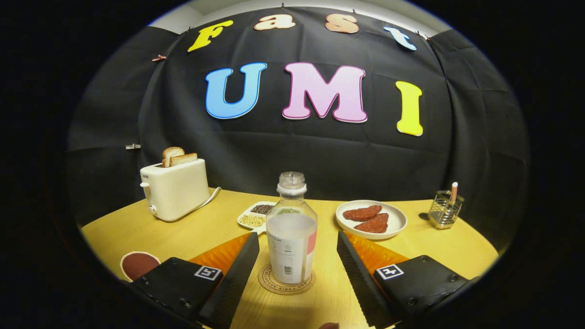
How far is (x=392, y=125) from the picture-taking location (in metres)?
0.543

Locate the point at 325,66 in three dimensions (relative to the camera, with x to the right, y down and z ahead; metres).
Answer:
(0.129, -0.467, 0.539)

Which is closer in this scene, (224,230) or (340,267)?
(340,267)

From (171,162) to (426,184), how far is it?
39.05 inches

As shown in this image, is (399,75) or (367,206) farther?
(399,75)

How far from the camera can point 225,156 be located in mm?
654

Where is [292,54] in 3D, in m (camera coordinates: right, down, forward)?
(-0.008, -0.557, 0.544)

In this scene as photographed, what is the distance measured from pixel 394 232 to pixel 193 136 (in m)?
0.859

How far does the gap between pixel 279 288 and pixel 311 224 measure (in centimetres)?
12.6

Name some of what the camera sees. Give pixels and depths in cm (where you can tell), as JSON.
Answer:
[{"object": "cream toaster", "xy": [175, 190], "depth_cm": 33.4}, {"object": "cup", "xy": [138, 263]}, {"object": "clear plastic bottle", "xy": [292, 230]}, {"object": "round wooden coaster", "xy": [272, 283], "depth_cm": 15.6}, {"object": "white plate", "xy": [397, 220], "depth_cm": 32.5}, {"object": "metal wire holder", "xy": [444, 210]}]

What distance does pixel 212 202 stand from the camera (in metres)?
0.483

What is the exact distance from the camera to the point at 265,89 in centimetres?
58.4

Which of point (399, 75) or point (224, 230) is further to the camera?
point (399, 75)

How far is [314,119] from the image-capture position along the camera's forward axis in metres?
0.580

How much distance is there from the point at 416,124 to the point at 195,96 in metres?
1.045

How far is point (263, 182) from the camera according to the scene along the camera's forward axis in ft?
2.137

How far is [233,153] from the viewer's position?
2.122ft

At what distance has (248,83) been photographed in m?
0.587
